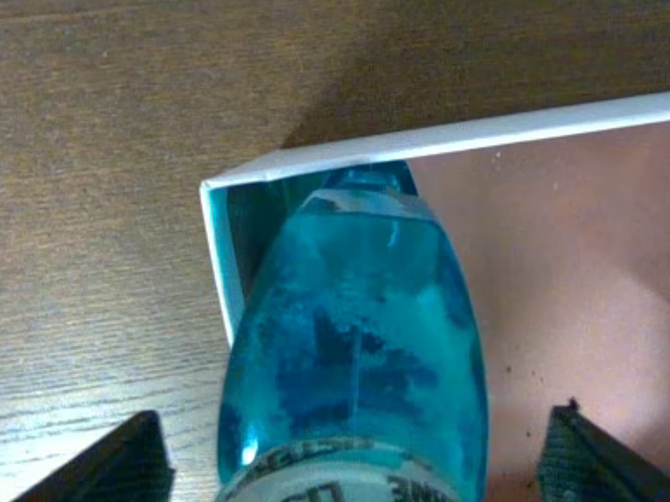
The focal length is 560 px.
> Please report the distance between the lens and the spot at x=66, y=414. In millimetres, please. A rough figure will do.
The distance between the lens and the spot at x=66, y=414 is 232 millimeters.
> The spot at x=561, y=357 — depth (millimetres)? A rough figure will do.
From the lens, the spot at x=561, y=357 is about 209 millimeters away.
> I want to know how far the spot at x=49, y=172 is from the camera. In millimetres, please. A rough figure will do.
In this image, the depth of the spot at x=49, y=172 is roughly 209 millimeters.
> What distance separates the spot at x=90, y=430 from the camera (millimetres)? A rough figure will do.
From the viewpoint of this photo, the spot at x=90, y=430 is 233 millimeters away.
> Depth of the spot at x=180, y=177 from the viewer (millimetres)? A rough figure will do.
From the viewpoint of this photo, the spot at x=180, y=177 is 206 millimeters away.
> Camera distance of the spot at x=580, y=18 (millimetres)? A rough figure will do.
Relative to the camera, the spot at x=580, y=18 sits at a depth of 182 millimeters.
